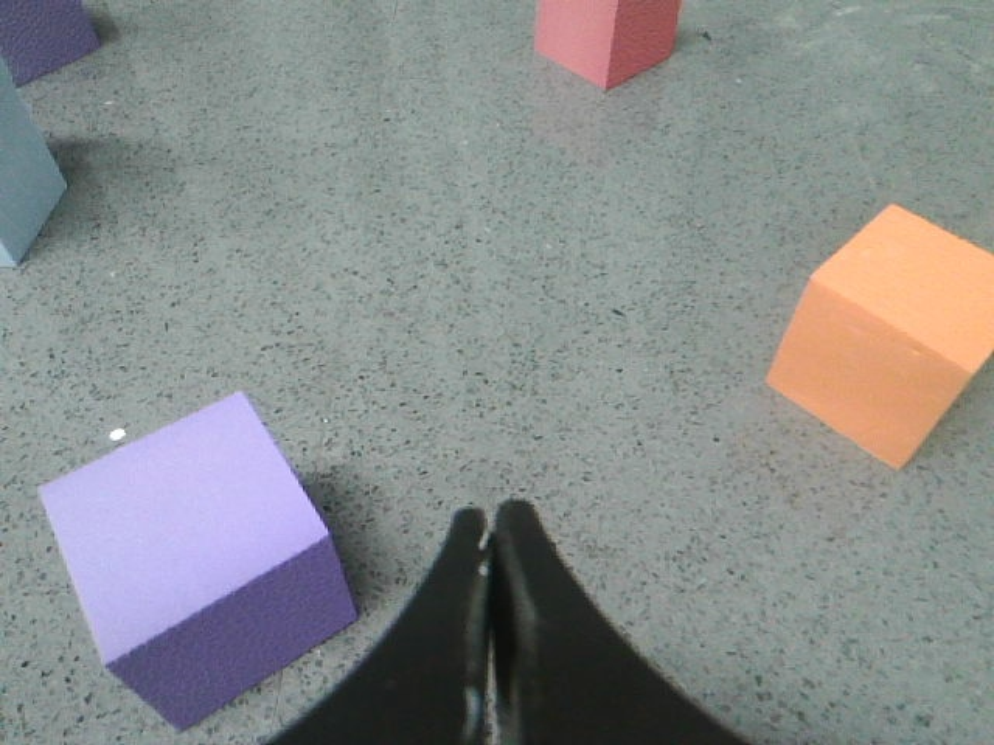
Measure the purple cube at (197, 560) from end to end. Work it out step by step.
Physical size ~ 8.3 cm
Edge pixels: (137, 439), (257, 680)
Size in pixels = sqrt((257 - 137)**2 + (680 - 439)**2) = 269 px
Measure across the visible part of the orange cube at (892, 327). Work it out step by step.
Physical size ~ 8.3 cm
Edge pixels: (828, 424), (953, 236)
Size in pixels = sqrt((953 - 828)**2 + (424 - 236)**2) = 226 px
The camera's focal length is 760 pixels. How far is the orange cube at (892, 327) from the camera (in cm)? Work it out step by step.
Depth = focal length * physical size / size in pixels = 760 * 8.3 / 226 = 27.9 cm
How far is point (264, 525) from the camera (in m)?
0.211
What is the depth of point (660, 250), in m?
0.372
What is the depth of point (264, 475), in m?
0.220
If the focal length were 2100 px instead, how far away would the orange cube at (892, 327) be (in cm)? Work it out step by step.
Depth = focal length * physical size / size in pixels = 2100 * 8.3 / 226 = 77.1 cm
